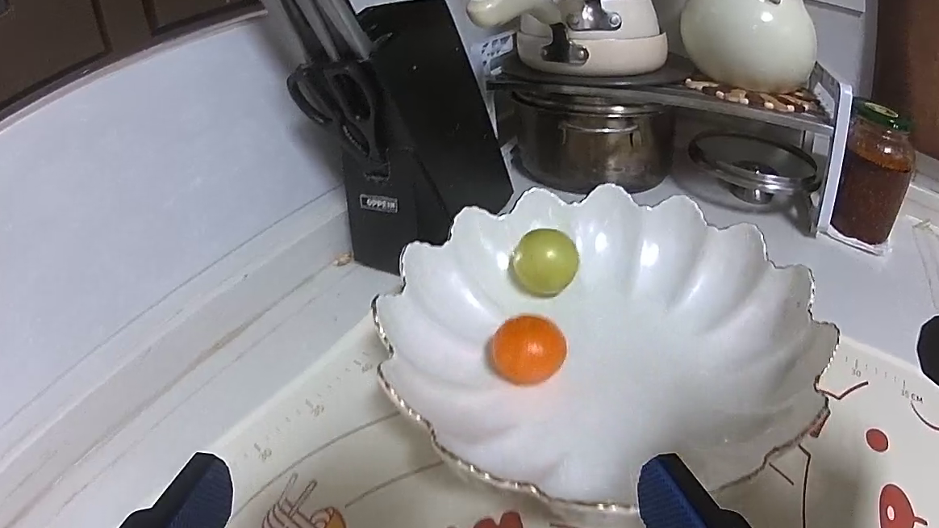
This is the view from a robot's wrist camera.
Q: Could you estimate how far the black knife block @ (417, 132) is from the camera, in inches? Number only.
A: 14.5
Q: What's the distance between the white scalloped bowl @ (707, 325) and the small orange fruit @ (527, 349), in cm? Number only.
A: 14.6
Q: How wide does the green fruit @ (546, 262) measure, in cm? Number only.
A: 5.0
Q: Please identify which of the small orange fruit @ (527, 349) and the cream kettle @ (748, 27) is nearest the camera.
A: small orange fruit
